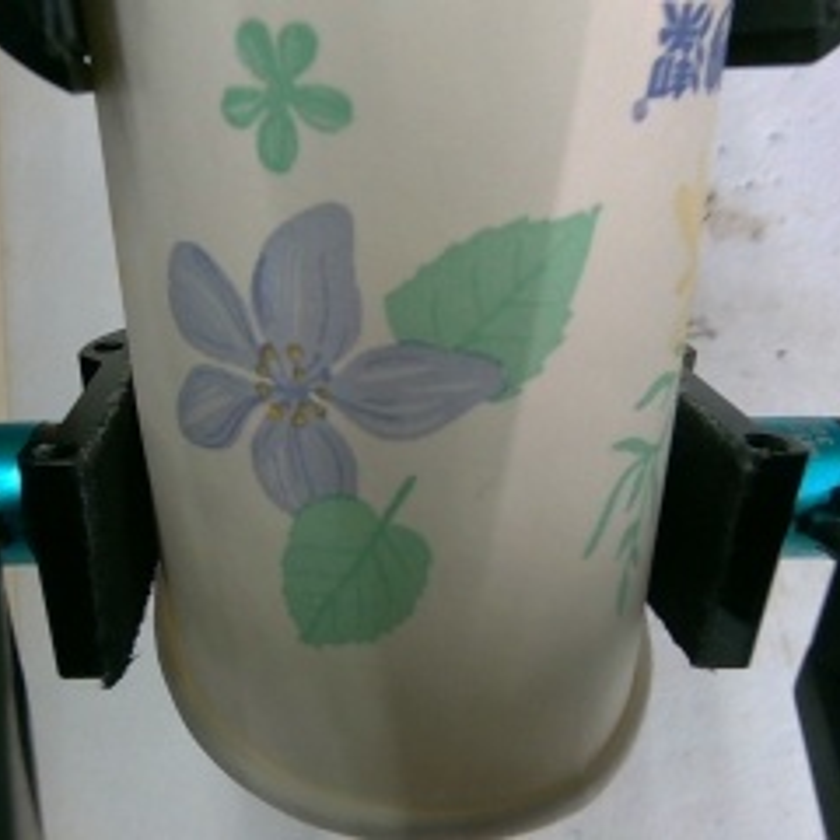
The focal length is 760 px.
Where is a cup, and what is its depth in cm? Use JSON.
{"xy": [407, 166], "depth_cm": 5.7}
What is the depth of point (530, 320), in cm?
6.2
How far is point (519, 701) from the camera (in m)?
0.08
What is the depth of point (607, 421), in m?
0.07
